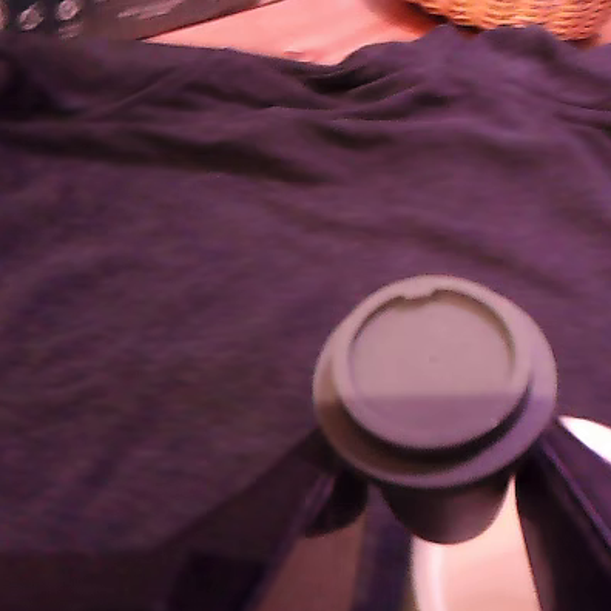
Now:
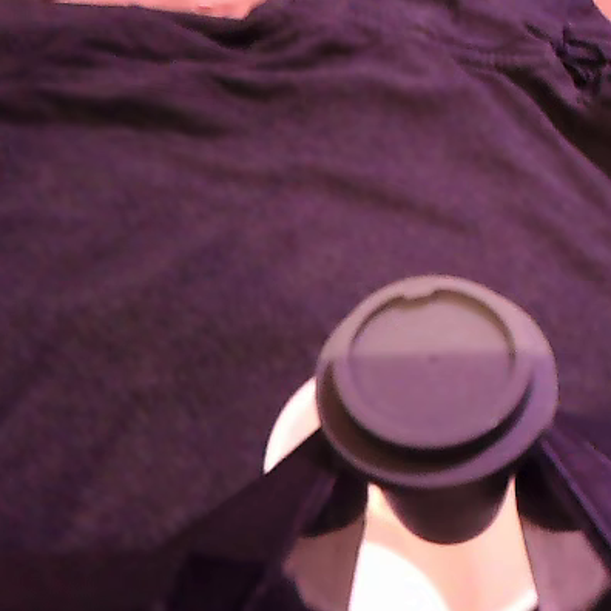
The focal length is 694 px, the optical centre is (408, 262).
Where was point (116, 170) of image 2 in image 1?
[214, 215]
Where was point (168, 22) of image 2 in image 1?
[265, 67]
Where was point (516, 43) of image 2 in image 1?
out of view
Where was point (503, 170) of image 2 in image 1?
[604, 231]
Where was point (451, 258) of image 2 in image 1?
[554, 323]
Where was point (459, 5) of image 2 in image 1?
[554, 59]
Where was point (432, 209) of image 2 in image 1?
[532, 269]
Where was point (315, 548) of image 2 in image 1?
on the gripper
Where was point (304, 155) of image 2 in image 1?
[400, 207]
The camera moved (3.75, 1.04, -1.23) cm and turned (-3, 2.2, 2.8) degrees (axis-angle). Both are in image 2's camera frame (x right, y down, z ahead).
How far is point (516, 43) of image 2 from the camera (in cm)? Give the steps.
Match in image 1: out of view, so can't triangulate
Depth by eye: about 45.0 cm
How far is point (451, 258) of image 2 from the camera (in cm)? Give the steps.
Match in image 1: (554, 323)
Lens distortion: small
Without the rotation = (554, 323) rotated by (3, -2.2, -2.8) degrees = (528, 280)
Parallax in x = 528 - 451 = 77 px
Pixels from centre = 528 - 408 = 120 px
Depth = (focal length * move right - pixels from centre * move ahead) / parallax = (694 * 3.75 - 120 * (-1.23)) / 77 = (2602.5 - (-147.6)) / 77 = 2750.1 / 77 = 35.7 cm
